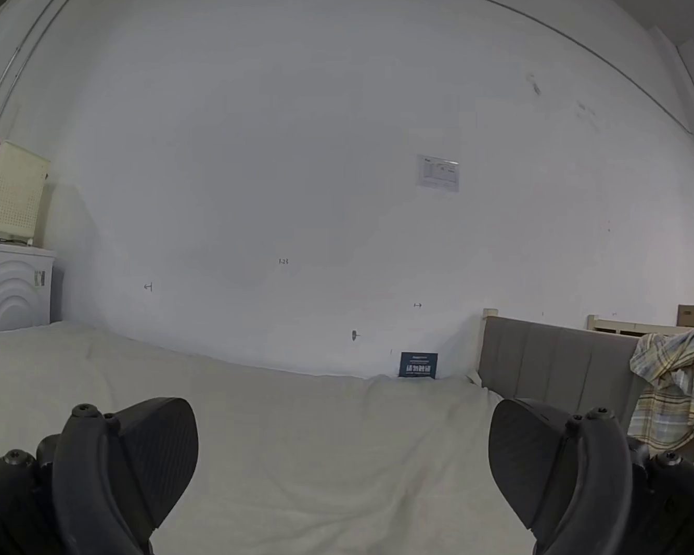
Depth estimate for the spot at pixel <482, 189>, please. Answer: Roughly 136.0 cm
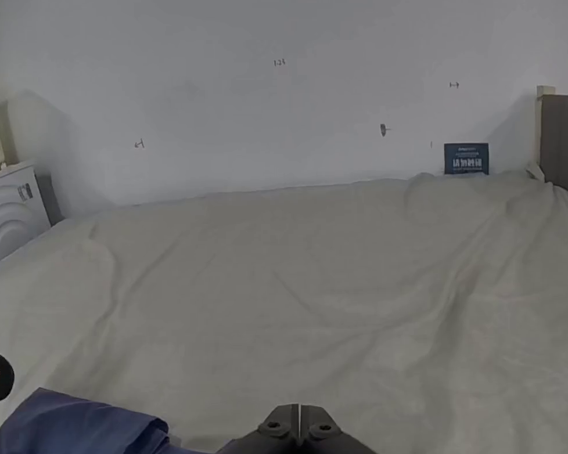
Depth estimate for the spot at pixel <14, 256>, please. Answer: Roughly 96.2 cm
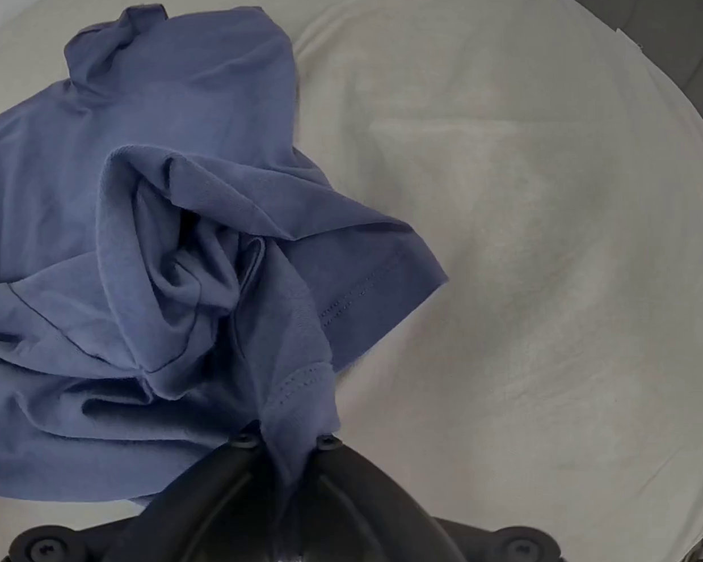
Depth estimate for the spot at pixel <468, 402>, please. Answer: Roughly 13.4 cm
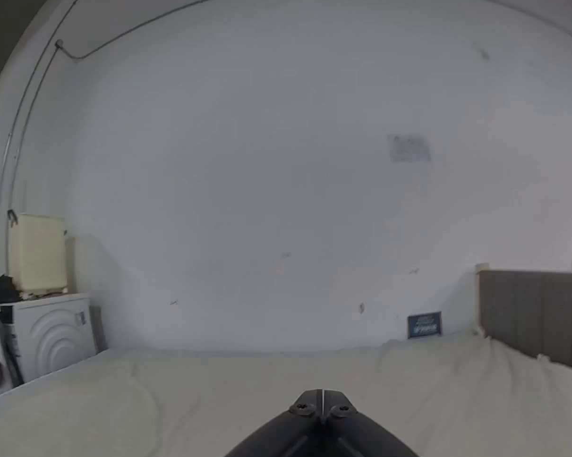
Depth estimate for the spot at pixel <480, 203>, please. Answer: Roughly 115.8 cm
